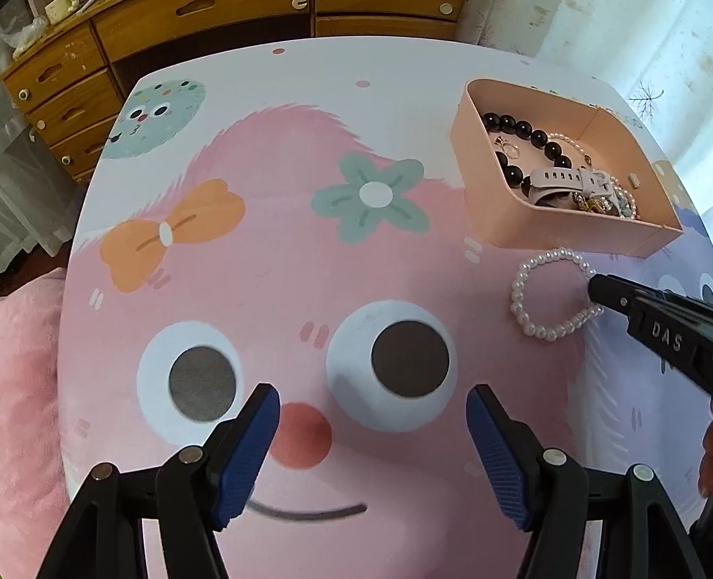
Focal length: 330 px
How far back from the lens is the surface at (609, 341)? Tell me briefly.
17.5 cm.

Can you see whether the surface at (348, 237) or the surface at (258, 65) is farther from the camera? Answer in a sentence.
It's the surface at (258, 65).

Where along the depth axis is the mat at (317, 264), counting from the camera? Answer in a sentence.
I'd estimate 18.5 cm.

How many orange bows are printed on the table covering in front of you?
Just one.

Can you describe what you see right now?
I see a table with a pink cartoon-face cover, a peach-pink box of jewelry and a watch, a pearl bracelet next to the box with a black gripper at it, and wooden drawers behind the table.

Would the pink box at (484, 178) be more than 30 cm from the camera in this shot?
no

